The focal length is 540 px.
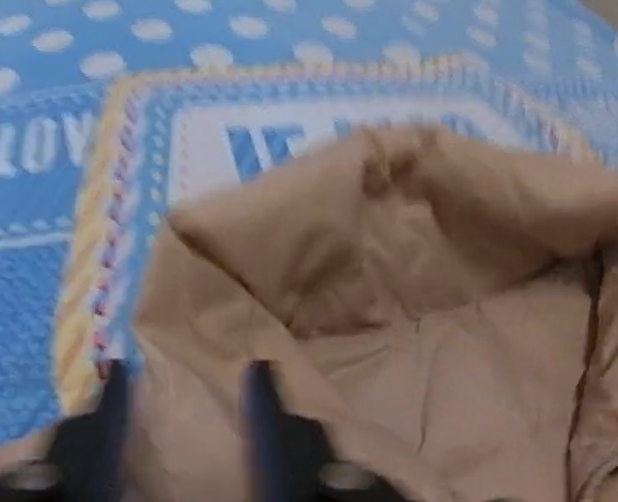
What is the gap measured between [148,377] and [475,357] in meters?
0.13

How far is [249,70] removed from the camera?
0.34 meters

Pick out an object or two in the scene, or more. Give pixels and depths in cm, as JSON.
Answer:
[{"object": "beige puffy jacket", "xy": [441, 342], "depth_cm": 20.9}]

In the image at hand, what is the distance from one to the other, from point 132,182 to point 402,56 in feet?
0.80

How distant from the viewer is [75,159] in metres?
0.26

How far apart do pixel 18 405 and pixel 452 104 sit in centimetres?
31.9

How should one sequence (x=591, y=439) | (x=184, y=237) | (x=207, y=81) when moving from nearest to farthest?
(x=184, y=237) → (x=591, y=439) → (x=207, y=81)

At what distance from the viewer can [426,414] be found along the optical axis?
7.39 inches

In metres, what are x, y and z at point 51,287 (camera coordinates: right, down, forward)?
(-0.108, 0.016, 0.207)

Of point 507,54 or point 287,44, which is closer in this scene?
point 287,44

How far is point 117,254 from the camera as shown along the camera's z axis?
0.737ft

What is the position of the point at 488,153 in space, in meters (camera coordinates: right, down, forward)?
(0.076, -0.039, 0.210)

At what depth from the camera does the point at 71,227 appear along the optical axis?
9.06 inches

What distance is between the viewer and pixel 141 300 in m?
0.15

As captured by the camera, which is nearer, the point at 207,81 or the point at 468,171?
the point at 468,171

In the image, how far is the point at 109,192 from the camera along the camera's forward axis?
0.25 meters

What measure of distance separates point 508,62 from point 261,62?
9.00 inches

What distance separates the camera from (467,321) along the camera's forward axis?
21.7 centimetres
